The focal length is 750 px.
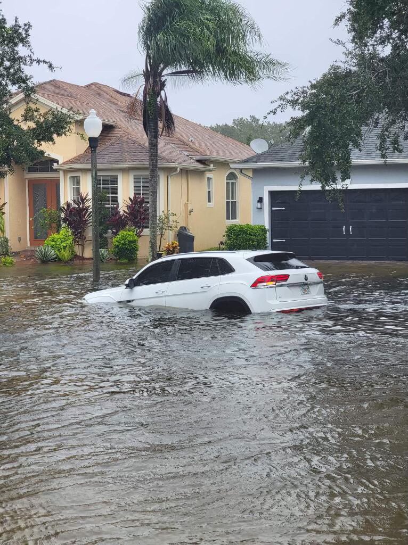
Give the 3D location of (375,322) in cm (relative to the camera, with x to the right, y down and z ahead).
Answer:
(292, 85, 1266)

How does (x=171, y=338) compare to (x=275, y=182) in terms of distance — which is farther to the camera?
(x=275, y=182)

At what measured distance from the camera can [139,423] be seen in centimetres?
678

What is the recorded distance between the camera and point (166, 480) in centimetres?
530

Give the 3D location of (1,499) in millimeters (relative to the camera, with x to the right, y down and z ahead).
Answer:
(-1366, 1531, 5027)

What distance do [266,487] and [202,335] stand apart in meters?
6.36

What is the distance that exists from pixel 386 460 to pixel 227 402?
214 cm

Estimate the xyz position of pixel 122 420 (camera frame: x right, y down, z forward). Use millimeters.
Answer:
(-753, 1370, 6910)

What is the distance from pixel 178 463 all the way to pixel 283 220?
21729 mm

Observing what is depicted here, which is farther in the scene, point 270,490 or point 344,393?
point 344,393

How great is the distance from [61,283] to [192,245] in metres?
7.65

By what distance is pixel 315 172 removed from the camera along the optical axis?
17.0 metres

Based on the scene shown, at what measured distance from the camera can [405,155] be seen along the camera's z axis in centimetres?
2489

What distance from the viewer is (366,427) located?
6.57 metres

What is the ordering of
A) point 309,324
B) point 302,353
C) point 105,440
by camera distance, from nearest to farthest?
point 105,440, point 302,353, point 309,324

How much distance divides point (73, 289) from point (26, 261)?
9.79 meters

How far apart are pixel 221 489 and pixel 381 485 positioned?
1.11 metres

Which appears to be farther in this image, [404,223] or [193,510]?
[404,223]

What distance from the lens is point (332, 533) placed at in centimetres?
441

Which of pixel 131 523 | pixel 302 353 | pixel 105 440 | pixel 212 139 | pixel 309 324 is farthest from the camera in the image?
pixel 212 139

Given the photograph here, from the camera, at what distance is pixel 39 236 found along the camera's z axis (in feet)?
100

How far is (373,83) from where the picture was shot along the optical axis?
15.0 metres

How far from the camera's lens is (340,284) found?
1870 centimetres
